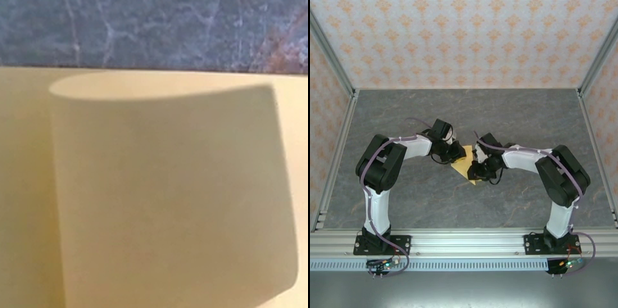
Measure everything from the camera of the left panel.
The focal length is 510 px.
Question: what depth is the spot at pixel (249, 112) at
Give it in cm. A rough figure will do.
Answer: 8

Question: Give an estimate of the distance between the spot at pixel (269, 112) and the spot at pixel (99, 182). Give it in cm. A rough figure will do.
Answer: 3

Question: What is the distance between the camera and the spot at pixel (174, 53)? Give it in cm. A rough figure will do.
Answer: 7

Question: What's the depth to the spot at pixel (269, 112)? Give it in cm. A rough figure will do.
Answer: 8

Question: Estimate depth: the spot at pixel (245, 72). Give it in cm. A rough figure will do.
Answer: 8

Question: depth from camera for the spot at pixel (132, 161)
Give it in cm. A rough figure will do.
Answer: 7

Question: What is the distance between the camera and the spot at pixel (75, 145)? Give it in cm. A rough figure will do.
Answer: 6

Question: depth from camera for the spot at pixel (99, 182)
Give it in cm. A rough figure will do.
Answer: 7

